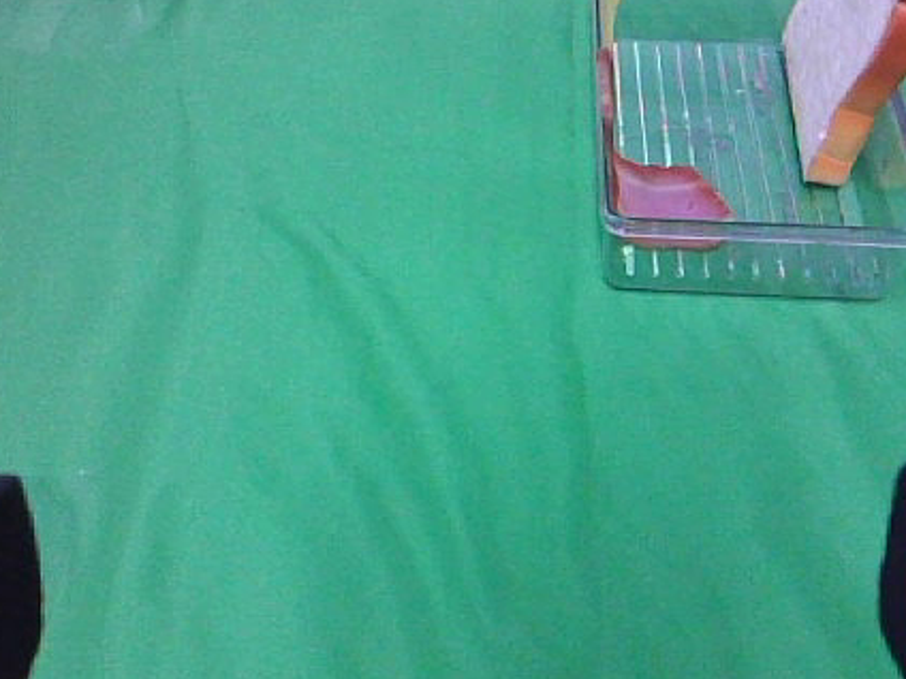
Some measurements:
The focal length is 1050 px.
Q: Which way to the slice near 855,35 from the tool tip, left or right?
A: Right.
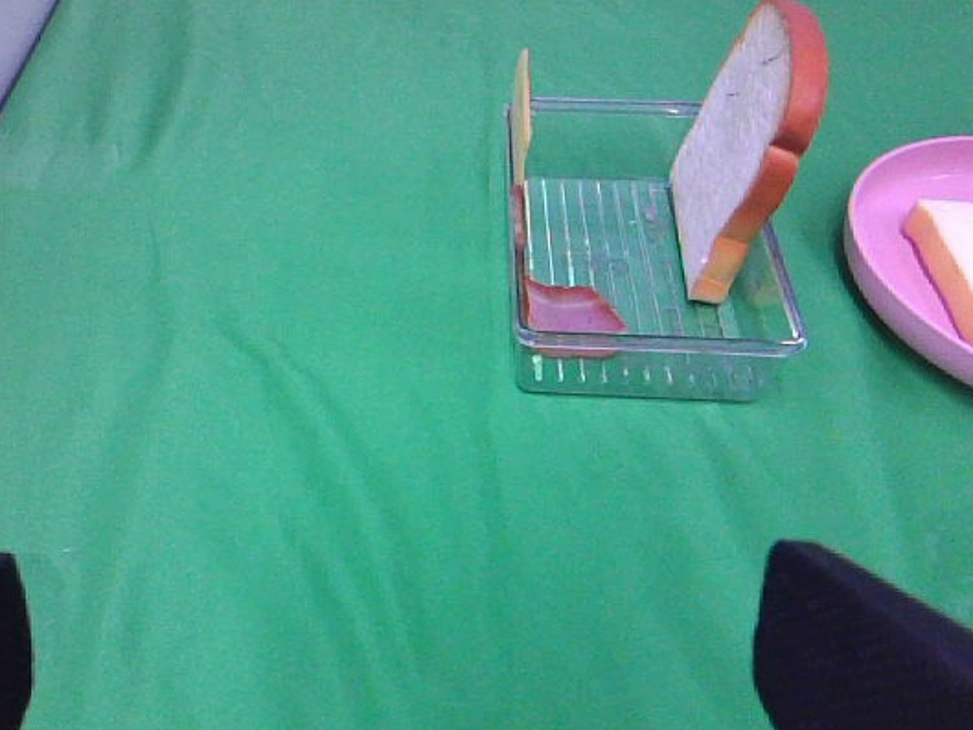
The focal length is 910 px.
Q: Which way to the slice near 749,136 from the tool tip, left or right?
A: Right.
